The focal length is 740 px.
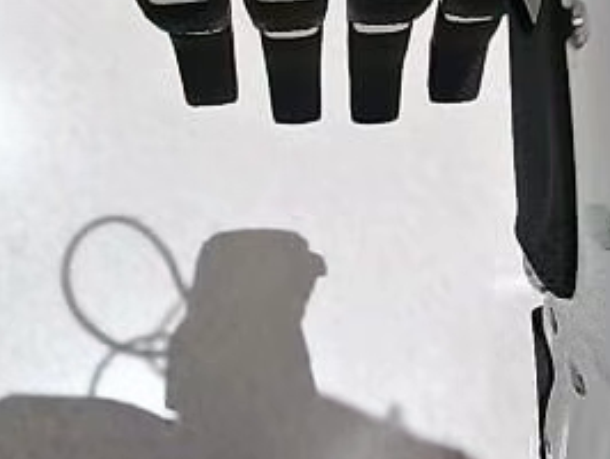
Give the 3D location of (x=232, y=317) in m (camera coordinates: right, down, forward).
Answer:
(-0.049, 0.059, 0.510)

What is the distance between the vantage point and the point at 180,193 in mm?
527

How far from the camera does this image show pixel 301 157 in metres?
0.544

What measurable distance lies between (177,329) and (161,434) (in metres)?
0.066

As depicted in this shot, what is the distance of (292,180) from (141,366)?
0.163 m

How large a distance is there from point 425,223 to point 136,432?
0.792ft

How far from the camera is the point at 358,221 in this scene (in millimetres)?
537

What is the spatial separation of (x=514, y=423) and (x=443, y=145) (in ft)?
0.671

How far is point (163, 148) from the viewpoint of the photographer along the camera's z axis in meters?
0.534

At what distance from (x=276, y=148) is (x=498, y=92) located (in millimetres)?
185

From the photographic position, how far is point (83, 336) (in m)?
0.493

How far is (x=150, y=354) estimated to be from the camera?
497 mm

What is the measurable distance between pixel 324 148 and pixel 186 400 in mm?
200

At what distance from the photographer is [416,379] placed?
0.516m

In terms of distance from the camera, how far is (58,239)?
0.507 m

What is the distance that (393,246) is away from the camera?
0.536 m

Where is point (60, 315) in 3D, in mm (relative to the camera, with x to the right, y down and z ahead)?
(-158, 55, 494)

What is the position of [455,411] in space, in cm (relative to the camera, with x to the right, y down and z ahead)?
(10.2, 12.3, 51.4)
